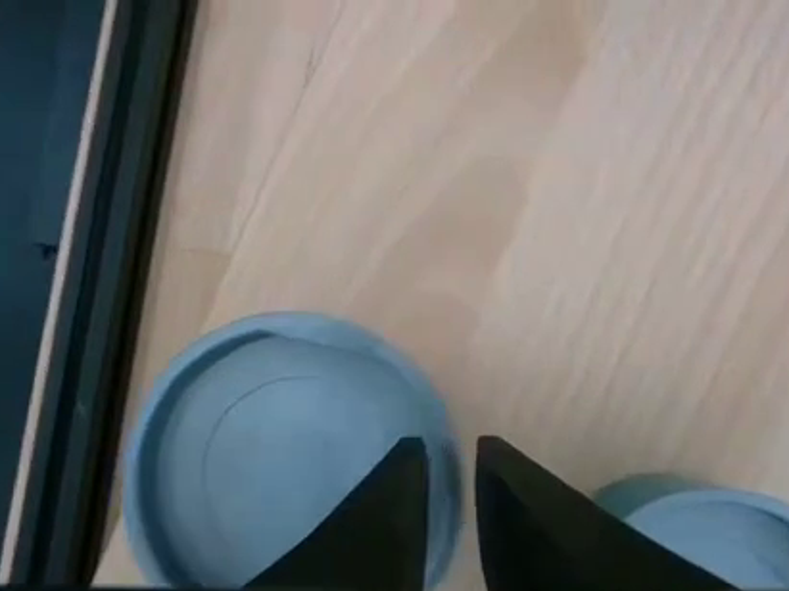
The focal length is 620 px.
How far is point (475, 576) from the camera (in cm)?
16.4
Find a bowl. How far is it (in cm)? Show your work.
Position in the image: (288, 400)
Opposite edges: (129, 450), (454, 450)
Size in the image = 454 - 129 = 325 px
Actual size ≈ 5.8 cm
Depth = focal length · actual size / size in the image = 620 · 5.8 / 325 = 11.1 cm
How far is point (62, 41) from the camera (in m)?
0.22
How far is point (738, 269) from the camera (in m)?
0.16
